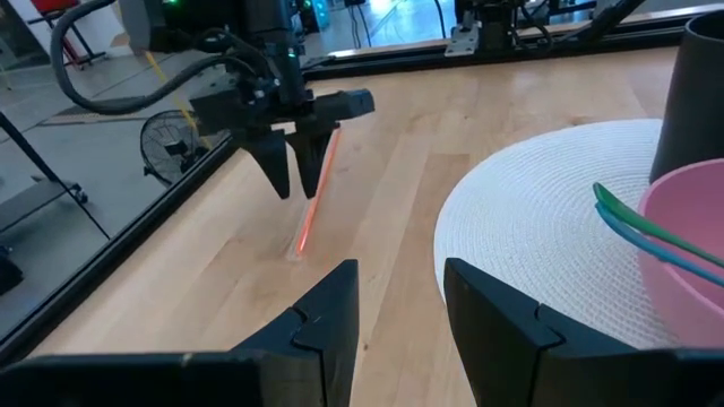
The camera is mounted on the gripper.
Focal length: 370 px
You point straight at the cup after moving 224 mm to the right and 19 mm up.
Compared with the fingertips, the orange straw sits off to the side by 71 mm to the left.
Only counting the approach direction, the cup is forward of the fingertip plane by 168 mm.
The gap between the jaw tips and the bowl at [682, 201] is about 224 mm.
The orange straw appears at a camera distance of 385 mm.
